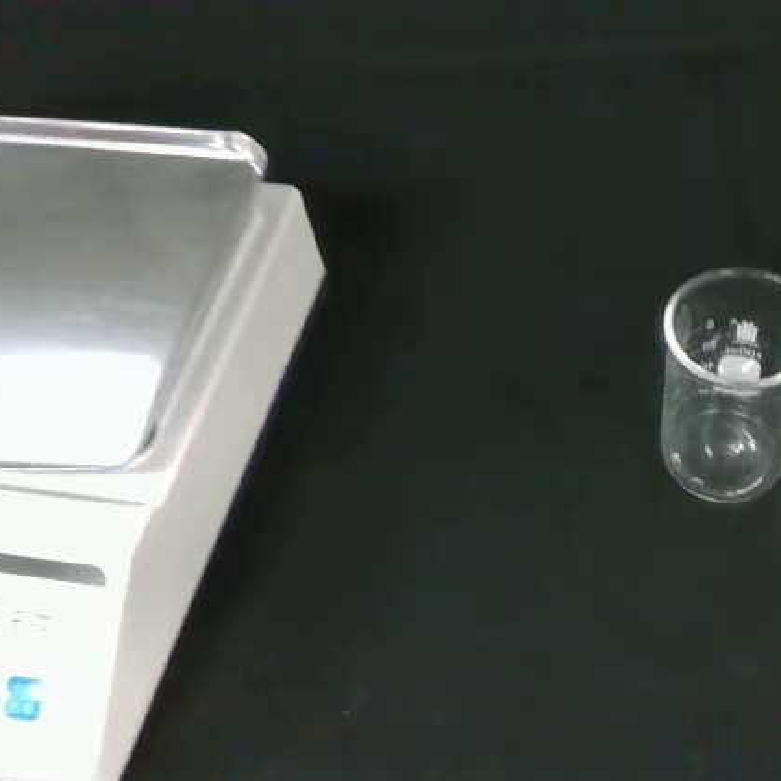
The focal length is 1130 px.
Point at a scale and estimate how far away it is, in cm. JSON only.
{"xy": [130, 272], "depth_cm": 40.9}
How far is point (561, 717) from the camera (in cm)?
37.9
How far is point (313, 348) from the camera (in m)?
0.474
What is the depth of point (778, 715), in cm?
37.6
